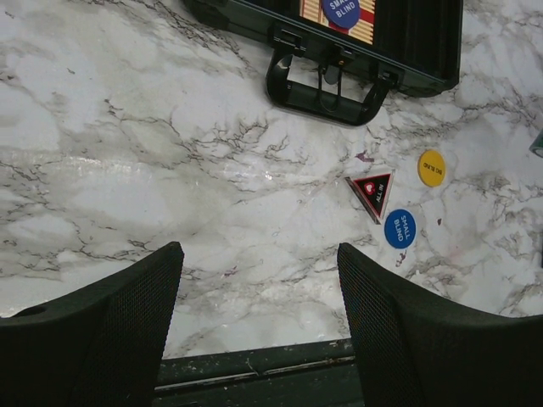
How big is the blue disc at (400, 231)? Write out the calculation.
Real size ≈ 4.8 cm
Edge pixels: (400, 209), (400, 248)
Size in pixels = 248 - 209 = 39 px
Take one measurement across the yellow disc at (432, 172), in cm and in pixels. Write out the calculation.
Real size ≈ 4.9 cm
Edge pixels: (432, 150), (432, 186)
Size in pixels = 186 - 150 = 36 px
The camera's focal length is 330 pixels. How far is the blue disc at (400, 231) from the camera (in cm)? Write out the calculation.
Depth = focal length · real size / size in pixels = 330 · 4.8 / 39 = 40.6 cm
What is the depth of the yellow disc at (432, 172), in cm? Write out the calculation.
Depth = focal length · real size / size in pixels = 330 · 4.9 / 36 = 44.9 cm
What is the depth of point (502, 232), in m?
0.501
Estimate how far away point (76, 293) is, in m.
0.089
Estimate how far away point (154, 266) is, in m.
0.117
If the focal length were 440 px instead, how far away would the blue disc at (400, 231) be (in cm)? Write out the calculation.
Depth = focal length · real size / size in pixels = 440 · 4.8 / 39 = 54.2 cm
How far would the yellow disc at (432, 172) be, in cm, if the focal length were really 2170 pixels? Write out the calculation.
Depth = focal length · real size / size in pixels = 2170 · 4.9 / 36 = 295.4 cm
